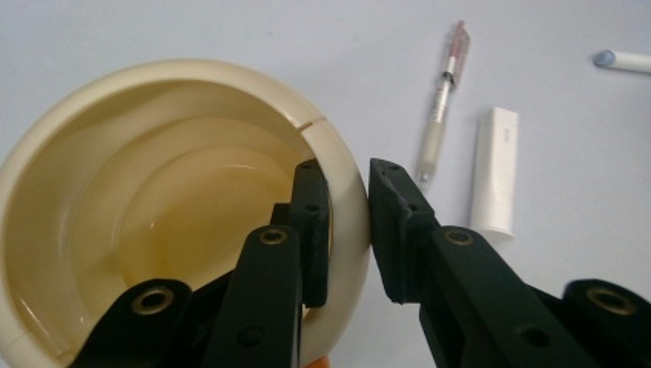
Taking pixel (x=86, y=206) as the reference, how far behind it is pixel (x=458, y=157) in depth in cm?
10.5 cm
Using depth, how far is pixel (x=241, y=253) from pixel (x=458, y=157) in cm?
20.3 cm
How far is pixel (x=278, y=186) from me, looking through this camera in cm?
16.6 cm
Estimate the distance from the camera to pixel (x=241, y=253). Answer in cm.
6.9 cm
Give the depth of pixel (x=212, y=36) relative to the camera. Answer in cm.
23.9 cm
Which one is deeper in the image, pixel (x=249, y=94) or pixel (x=613, y=20)?
Pixel (x=613, y=20)
how far is pixel (x=613, y=20) from pixel (x=212, y=36) in real life
Answer in cm.
33.6 cm
